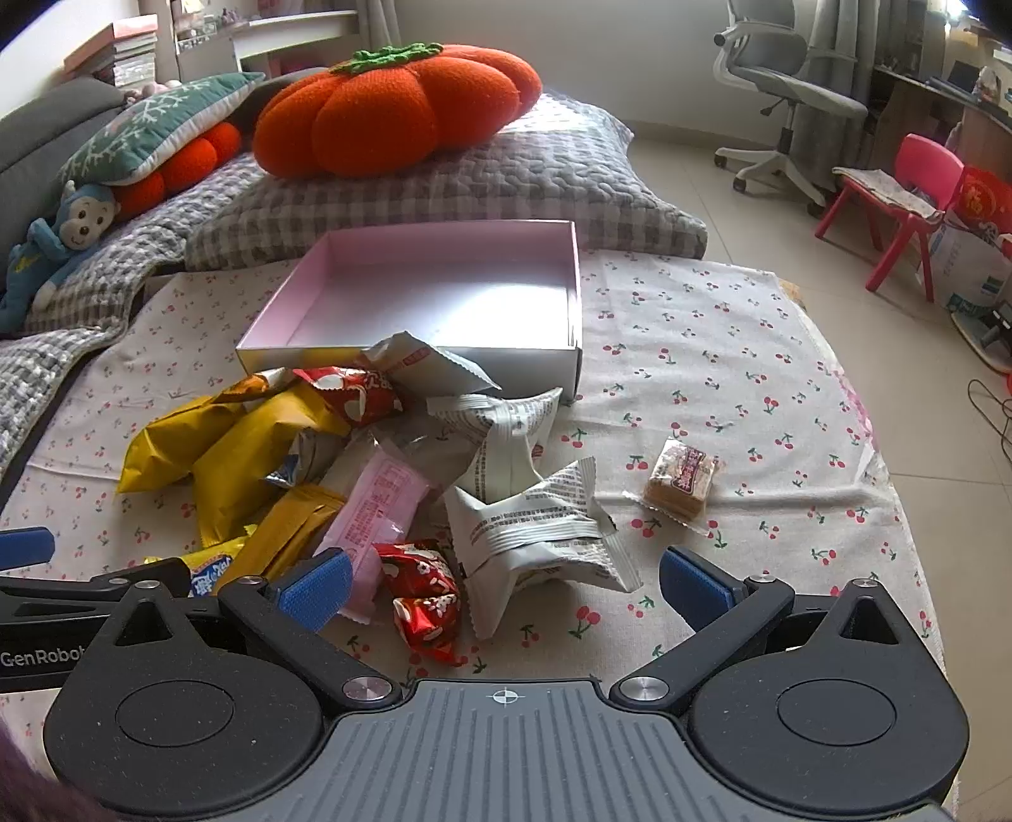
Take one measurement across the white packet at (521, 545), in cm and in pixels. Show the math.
Physical size ~ 7.7 cm
Edge pixels: (462, 565), (609, 517)
Apparent size = sqrt((609 - 462)**2 + (565 - 517)**2) = 155 px
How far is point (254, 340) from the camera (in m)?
0.330
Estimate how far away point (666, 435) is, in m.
0.301
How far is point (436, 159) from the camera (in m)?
0.481
